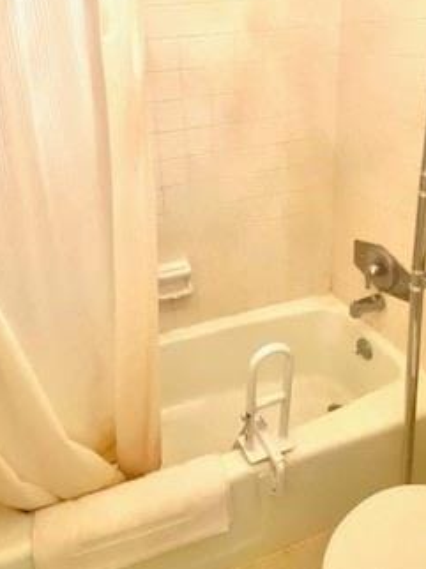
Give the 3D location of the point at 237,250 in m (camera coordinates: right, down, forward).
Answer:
(0.09, -0.15, 1.84)

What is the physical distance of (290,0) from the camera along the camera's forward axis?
1468 millimetres

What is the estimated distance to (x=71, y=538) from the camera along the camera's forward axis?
48.4 inches

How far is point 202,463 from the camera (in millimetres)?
1341

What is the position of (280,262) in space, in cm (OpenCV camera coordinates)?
(26, -11, 193)

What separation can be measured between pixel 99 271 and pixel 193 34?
32.9 inches

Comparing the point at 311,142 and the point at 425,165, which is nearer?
the point at 425,165

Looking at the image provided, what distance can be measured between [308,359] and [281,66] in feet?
3.80

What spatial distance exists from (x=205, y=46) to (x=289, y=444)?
3.93ft

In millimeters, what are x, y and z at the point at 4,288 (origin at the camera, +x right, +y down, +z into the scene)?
(-475, 1, 1091)

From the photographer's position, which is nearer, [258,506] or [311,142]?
[258,506]

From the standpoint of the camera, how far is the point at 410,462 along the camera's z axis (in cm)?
150

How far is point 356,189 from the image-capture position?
1.73 meters

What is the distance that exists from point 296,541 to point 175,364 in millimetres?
652

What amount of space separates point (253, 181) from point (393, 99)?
0.55m

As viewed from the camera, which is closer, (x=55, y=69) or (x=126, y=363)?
(x=55, y=69)

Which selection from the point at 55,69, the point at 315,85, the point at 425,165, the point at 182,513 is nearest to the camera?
the point at 55,69

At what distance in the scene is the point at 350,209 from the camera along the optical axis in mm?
1788

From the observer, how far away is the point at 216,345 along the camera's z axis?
75.9 inches

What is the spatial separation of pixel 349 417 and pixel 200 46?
47.5 inches

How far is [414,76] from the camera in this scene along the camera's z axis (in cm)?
132

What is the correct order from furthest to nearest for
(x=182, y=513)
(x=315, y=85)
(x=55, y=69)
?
1. (x=315, y=85)
2. (x=182, y=513)
3. (x=55, y=69)

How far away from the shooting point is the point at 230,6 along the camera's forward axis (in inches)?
55.5
